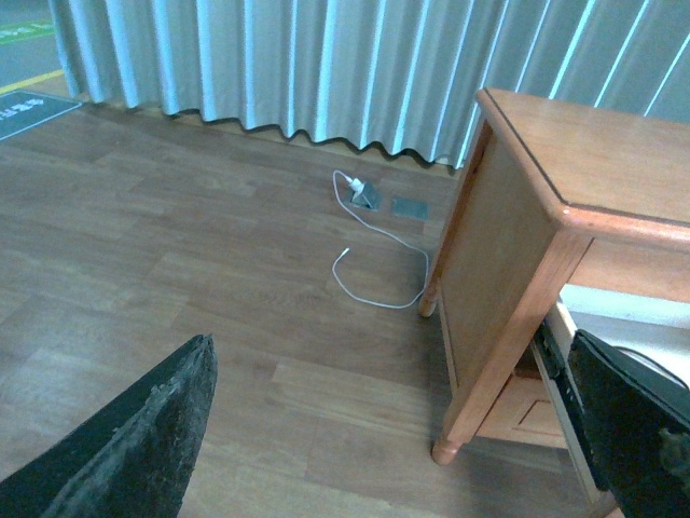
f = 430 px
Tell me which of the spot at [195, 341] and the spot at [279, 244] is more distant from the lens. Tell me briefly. The spot at [279, 244] is further away.
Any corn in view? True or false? false
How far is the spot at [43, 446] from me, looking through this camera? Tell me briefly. Close to 66.2cm.
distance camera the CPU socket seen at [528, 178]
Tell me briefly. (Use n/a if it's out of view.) n/a
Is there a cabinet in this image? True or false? true
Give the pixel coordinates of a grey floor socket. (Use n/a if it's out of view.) [368, 195]
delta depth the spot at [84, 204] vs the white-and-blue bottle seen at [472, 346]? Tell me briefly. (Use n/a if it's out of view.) n/a
